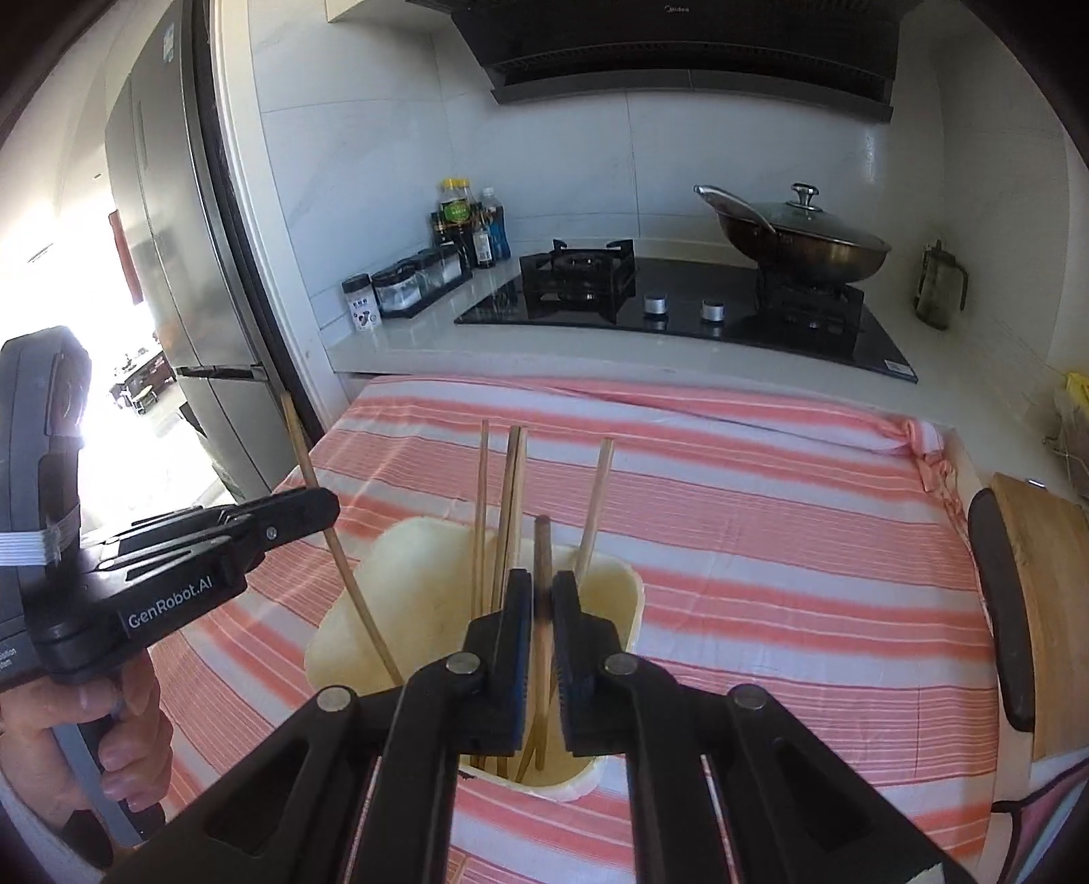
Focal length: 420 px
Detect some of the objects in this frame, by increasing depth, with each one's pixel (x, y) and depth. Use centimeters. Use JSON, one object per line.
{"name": "cream plastic container", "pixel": [414, 579], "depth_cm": 25.9}
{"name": "red striped cloth", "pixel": [813, 553], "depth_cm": 32.2}
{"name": "seasoning jar", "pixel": [359, 295], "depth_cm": 68.6}
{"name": "black gas stove", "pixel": [610, 287], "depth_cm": 70.0}
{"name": "seasoning jar", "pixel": [397, 288], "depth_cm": 73.1}
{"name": "seasoning jar", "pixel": [429, 261], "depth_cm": 79.5}
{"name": "seasoning jar", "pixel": [450, 255], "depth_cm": 86.0}
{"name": "seasoning jar", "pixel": [456, 200], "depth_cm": 86.4}

